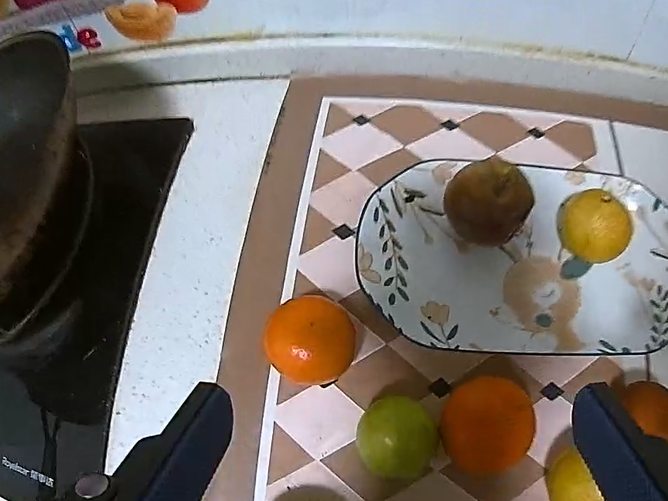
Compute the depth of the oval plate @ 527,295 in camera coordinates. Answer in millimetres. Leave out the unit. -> 352
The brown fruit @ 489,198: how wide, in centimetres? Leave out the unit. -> 6.5
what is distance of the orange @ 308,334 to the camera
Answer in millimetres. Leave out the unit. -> 298
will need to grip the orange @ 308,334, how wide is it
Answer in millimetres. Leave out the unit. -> 61
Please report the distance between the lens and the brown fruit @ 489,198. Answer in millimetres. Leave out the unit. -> 325
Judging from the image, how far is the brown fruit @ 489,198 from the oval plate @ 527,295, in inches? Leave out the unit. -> 3.3
